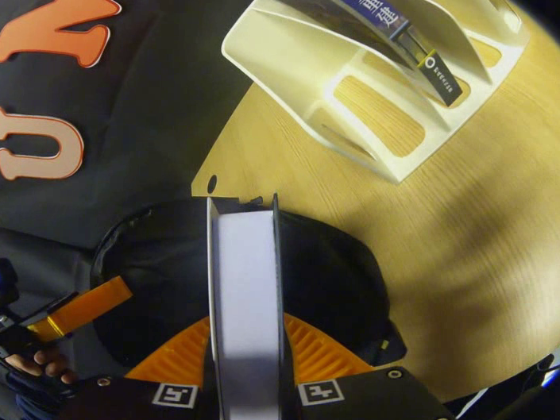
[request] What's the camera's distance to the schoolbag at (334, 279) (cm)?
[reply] It's 25.4cm away.
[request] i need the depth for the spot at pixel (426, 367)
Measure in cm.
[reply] Estimated at 17.1cm.
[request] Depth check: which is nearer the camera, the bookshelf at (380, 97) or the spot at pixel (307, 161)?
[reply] Pretty sure it's the bookshelf at (380, 97).
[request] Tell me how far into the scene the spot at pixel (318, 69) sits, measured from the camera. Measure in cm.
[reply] About 32.2cm.
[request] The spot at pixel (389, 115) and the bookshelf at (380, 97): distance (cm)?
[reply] It's about 3.7cm.
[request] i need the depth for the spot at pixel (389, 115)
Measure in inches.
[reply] Close to 10.7in.
